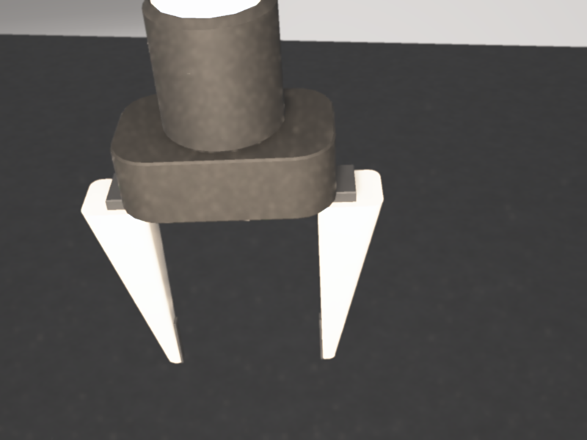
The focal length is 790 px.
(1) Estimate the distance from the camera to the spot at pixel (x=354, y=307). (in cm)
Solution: 225
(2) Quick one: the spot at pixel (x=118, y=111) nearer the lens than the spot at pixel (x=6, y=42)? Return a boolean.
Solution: true
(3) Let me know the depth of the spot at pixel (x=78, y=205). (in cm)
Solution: 280
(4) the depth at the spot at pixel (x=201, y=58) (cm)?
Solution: 30
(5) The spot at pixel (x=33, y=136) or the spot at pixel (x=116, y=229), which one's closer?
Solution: spot at pixel (x=116, y=229)
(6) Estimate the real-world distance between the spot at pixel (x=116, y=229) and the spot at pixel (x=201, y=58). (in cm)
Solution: 11
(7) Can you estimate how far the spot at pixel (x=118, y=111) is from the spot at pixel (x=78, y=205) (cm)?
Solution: 90
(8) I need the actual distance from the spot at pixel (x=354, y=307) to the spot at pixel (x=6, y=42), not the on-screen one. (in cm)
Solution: 320
